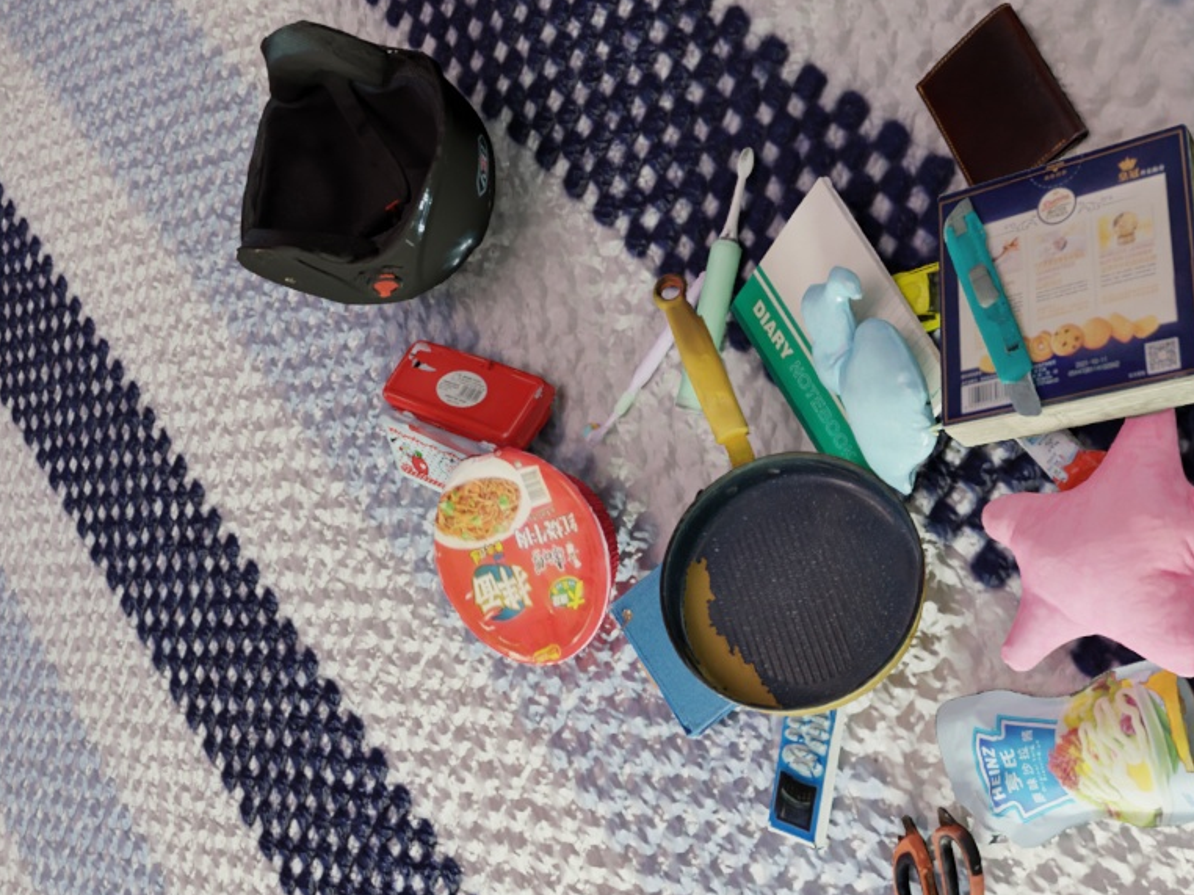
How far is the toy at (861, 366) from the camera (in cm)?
103.1
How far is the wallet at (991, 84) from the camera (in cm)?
104.3
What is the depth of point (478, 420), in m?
1.321
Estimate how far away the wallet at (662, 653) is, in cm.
117.5
